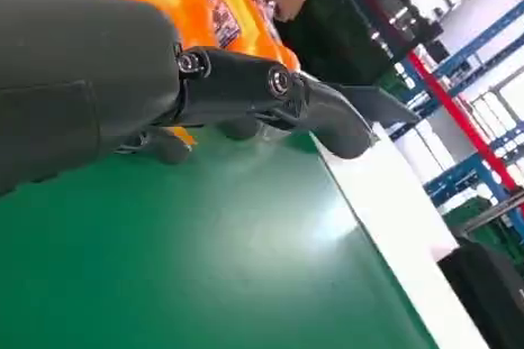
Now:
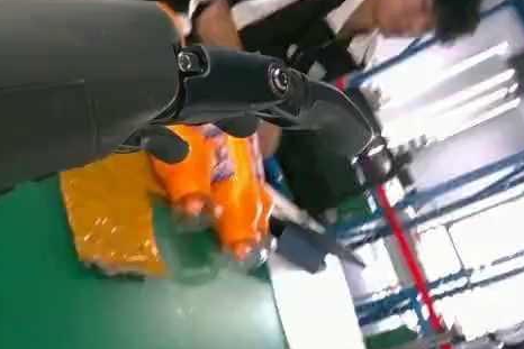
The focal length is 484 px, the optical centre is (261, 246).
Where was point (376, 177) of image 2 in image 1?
[403, 45]
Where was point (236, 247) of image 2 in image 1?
hidden
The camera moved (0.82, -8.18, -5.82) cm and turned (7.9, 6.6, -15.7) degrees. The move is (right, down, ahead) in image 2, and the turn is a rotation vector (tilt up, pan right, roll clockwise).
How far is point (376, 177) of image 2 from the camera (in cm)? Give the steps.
Match in image 1: (403, 45)
Lens distortion: small
Corrected for the turn = (403, 45) rotated by (-7.9, -6.6, 15.7) degrees = (377, 158)
Parallax in y = 158 - 177 = -19 px
Pixels from centre = 158 - 246 = -88 px
Depth = (focal length * move down - pixels from centre * move ahead) / parallax = (484 * (-8.18) - (-88) * (-5.82)) / (-19) = (-3959.12 - 512.16) / (-19) = -4471.28 / (-19) = 235.3 cm
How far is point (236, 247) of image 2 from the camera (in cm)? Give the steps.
Match in image 1: hidden, so can't triangulate
Depth by eye ~ 67.1 cm
